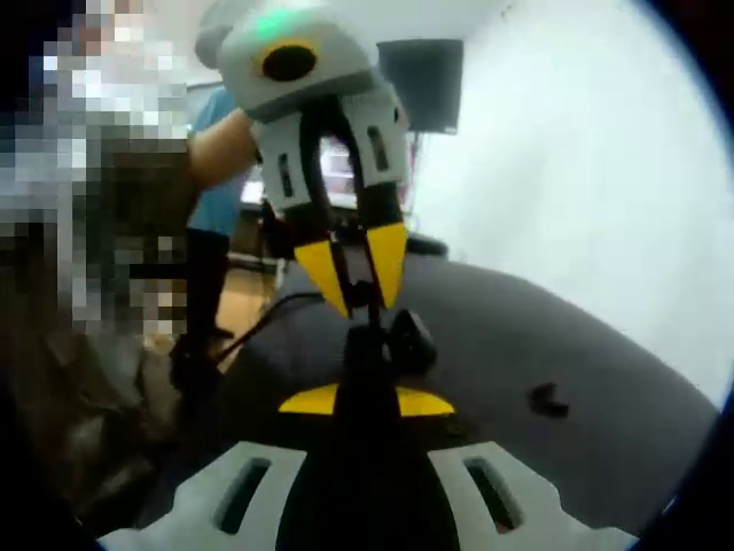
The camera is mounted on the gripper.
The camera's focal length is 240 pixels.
Input: Which one is closer up, the dark monitor at pixel [420, 82] or the surface at [453, 474]?
Output: surface at [453, 474]
Input: Who is nearer to the camera, the surface at [371, 173] or the surface at [507, 239]?
Output: surface at [371, 173]
Input: Could you estimate how far the surface at [444, 125] is from the camera? I need it in centimetres.
Output: 56.4
Input: Guess how far the surface at [477, 116] is from the lens. I need it in centimetres.
Output: 100.4
Input: Say how much deeper the surface at [484, 91] sits than the surface at [481, 269]. I need it in centimetres.
Output: 19.8
Input: What's the as-the-crow-flies distance from the dark monitor at pixel [420, 82] to the surface at [507, 239]? I need it in centimetres.
Output: 66.9
